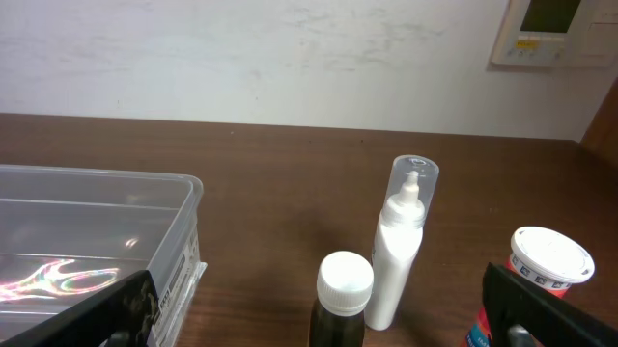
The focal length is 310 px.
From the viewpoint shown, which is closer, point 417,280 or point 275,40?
point 417,280

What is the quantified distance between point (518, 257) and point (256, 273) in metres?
0.22

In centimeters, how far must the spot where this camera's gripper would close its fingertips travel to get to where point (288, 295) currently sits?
20.2

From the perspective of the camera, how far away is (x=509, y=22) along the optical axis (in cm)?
49.5

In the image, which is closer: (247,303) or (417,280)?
(247,303)

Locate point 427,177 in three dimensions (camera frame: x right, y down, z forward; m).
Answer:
(0.079, 0.004, 0.204)

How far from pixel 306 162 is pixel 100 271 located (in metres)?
0.30

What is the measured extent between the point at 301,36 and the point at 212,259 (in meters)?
0.40

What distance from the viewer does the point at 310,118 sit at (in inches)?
24.02

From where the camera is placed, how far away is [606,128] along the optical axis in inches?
22.34

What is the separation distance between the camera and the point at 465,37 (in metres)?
0.52

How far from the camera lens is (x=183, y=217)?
0.738 feet

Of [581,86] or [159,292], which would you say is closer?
[159,292]

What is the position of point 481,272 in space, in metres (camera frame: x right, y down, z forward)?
(0.178, 0.102, 0.317)

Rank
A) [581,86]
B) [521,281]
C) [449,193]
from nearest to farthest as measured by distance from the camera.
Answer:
1. [521,281]
2. [449,193]
3. [581,86]

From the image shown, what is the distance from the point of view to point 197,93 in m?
0.59

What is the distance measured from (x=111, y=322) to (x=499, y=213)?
17.65 inches

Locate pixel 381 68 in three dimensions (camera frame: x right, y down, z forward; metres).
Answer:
(0.134, -0.184, 0.555)

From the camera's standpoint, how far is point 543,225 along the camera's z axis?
389mm

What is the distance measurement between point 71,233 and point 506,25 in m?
0.65

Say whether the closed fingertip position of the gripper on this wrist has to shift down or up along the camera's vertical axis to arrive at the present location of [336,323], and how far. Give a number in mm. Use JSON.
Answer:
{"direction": "down", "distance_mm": 45}

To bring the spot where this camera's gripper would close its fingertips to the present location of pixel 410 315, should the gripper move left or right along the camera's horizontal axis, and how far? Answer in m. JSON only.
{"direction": "right", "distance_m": 0.091}

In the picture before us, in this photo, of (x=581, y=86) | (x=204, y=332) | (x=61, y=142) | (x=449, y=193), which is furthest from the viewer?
(x=581, y=86)

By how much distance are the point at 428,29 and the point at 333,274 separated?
1.621 feet

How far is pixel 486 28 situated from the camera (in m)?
0.51

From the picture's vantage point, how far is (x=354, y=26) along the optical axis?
52.0cm

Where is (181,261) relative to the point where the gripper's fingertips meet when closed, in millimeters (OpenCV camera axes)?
(-90, 29, 129)
